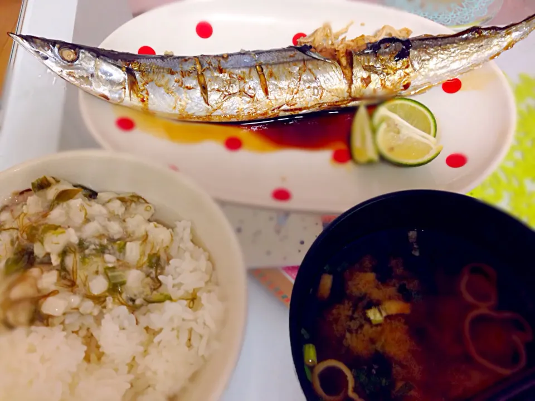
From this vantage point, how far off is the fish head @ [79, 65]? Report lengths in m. 0.275 meters
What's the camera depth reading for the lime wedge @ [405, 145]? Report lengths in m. 0.279 meters
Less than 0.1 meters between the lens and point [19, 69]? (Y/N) N
